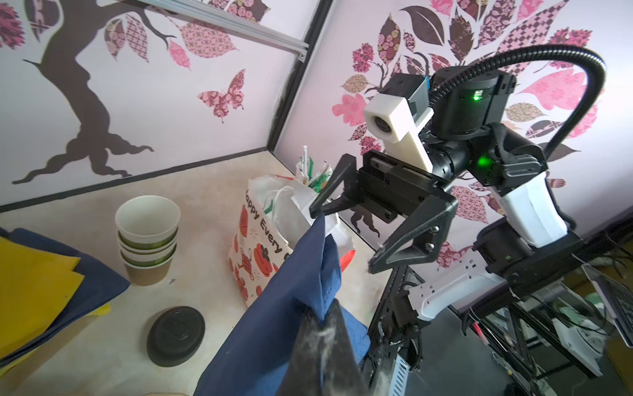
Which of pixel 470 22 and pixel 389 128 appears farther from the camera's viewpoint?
pixel 470 22

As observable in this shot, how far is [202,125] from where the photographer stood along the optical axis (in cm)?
72.8

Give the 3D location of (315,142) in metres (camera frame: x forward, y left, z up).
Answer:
(0.949, 0.019, 0.184)

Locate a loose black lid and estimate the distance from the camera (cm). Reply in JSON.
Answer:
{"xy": [175, 336], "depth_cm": 39.1}

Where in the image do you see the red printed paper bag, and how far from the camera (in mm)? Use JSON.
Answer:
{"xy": [255, 253], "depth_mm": 413}

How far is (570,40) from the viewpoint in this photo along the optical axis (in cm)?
51.5

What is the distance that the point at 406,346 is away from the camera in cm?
60.4

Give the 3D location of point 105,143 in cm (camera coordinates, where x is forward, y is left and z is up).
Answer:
(53.8, 52.4, 10.2)

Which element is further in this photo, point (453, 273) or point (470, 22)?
point (470, 22)

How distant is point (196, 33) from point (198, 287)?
56.8 centimetres

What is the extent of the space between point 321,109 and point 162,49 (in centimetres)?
53.3

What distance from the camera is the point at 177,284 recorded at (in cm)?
47.4

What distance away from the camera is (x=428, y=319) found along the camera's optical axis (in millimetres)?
518

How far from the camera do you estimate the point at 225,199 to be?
0.696 meters

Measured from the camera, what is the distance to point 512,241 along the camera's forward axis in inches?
16.13

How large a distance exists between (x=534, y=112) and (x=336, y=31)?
0.639 metres

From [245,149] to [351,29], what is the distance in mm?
592

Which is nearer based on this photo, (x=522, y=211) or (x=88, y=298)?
(x=522, y=211)

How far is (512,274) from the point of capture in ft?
1.299
